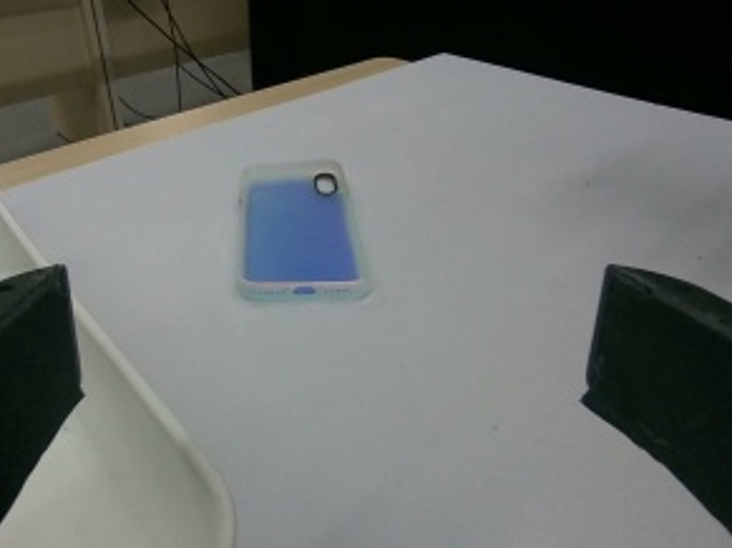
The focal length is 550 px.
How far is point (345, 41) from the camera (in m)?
1.447
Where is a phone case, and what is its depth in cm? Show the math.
Location: (303, 252)
Edge pixels: (243, 233), (356, 229)
Size in pixels = sqrt((356 - 243)^2 + (233 - 229)^2) = 113 px
Actual size: about 7.4 cm
Depth = focal length * actual size / size in pixels = 550 * 7.4 / 113 = 36.0 cm
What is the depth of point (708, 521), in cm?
19.8
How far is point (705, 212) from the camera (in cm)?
37.8
